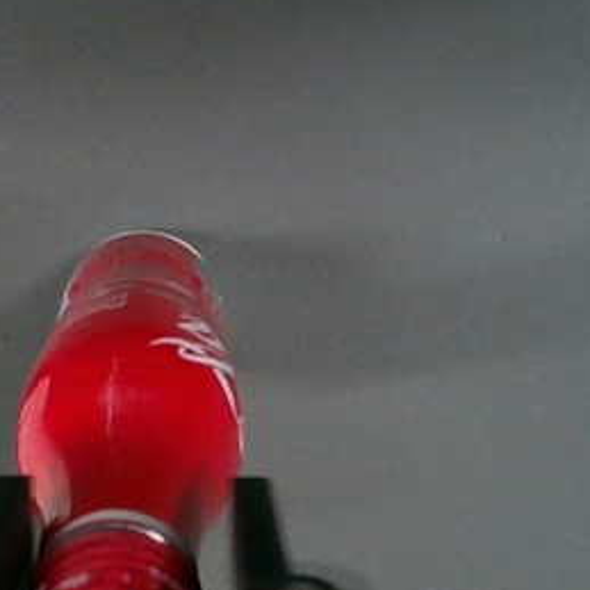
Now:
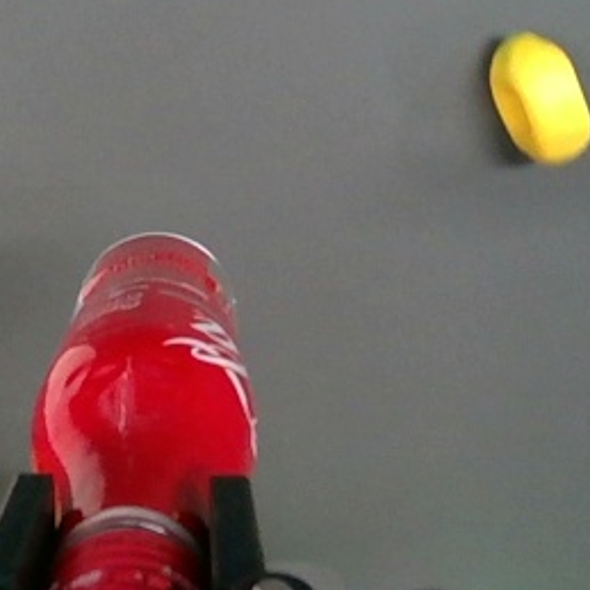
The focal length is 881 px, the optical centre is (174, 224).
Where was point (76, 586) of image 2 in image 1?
moved
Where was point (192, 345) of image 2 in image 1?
moved
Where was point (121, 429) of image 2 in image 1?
moved
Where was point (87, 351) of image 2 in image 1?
moved
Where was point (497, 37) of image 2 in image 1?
out of view
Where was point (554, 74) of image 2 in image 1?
out of view
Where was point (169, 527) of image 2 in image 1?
moved
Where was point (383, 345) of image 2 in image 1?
out of view
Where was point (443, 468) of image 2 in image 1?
out of view
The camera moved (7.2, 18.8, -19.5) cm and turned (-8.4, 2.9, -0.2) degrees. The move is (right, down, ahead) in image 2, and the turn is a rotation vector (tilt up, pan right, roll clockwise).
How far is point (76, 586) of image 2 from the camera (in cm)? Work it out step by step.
Same point in image 1: it moved, so can't triangulate
Depth: about 12.9 cm
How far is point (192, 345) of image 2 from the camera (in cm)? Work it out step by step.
Same point in image 1: it moved, so can't triangulate
Depth: about 19.3 cm
